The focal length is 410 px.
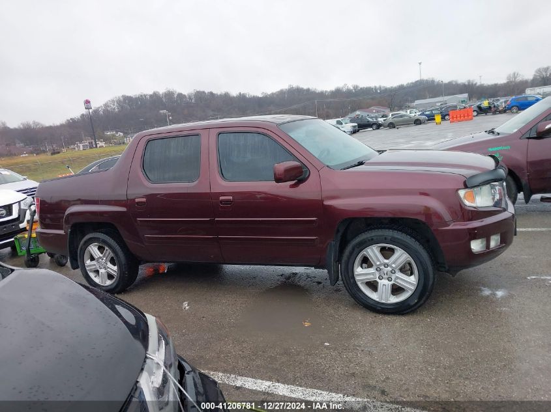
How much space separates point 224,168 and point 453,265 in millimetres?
2287

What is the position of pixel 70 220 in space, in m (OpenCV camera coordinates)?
(-2.42, 0.17, 4.87)

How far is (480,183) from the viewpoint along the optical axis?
136 inches

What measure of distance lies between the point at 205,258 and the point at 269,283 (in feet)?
2.78

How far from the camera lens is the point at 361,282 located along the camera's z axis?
3719 millimetres

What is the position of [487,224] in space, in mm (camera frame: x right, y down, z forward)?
(1765, 157, 3424)

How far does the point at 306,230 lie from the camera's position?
12.5 ft

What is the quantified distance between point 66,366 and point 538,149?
254 inches

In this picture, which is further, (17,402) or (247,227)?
(247,227)

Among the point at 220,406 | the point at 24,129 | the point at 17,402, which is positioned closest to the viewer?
the point at 17,402

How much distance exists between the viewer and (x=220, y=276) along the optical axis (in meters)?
5.17

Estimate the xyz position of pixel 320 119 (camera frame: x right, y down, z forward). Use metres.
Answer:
(0.55, -1.06, 5.00)

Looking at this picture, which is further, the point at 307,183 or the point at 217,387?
the point at 307,183

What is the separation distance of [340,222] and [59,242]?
355cm

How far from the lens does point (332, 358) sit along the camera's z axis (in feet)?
10.3

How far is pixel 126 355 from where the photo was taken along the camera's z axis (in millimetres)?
1721

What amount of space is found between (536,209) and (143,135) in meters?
6.20

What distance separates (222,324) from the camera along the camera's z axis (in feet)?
12.7

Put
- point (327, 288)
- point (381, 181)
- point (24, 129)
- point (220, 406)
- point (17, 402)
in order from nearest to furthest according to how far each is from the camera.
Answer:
point (17, 402), point (220, 406), point (381, 181), point (327, 288), point (24, 129)

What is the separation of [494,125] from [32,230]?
2482 centimetres

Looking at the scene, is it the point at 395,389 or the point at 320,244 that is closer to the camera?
the point at 395,389

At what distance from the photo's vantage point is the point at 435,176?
345 cm

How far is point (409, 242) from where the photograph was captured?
3.49 meters
